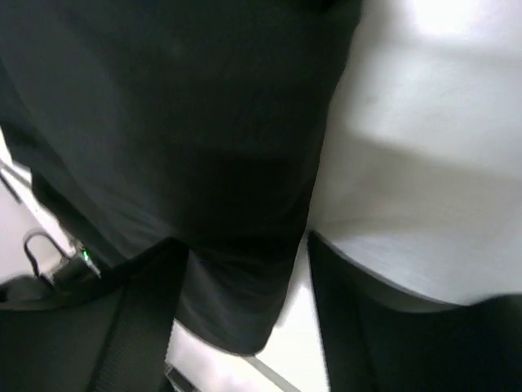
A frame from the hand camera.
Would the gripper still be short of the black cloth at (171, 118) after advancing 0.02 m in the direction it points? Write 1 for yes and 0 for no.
0
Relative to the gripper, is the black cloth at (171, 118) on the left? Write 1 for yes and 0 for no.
1
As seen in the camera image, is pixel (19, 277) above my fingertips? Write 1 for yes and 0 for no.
0
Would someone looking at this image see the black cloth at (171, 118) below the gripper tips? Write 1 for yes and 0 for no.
0
